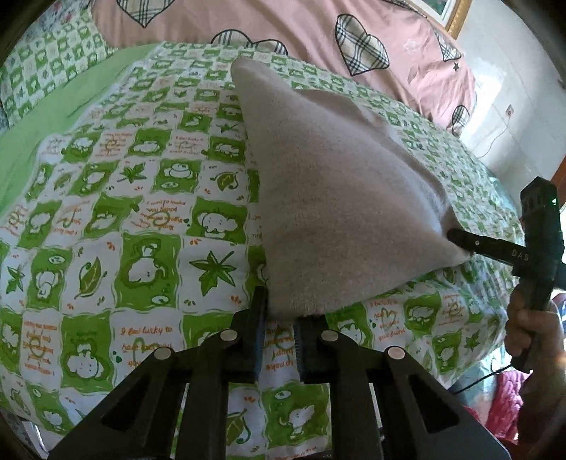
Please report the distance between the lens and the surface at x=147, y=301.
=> 4.1 inches
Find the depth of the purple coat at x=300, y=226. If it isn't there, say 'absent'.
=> absent
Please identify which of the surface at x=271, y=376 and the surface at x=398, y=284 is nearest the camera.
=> the surface at x=271, y=376
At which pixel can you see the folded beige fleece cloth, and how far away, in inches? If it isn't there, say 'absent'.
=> x=339, y=197, 4.7 inches
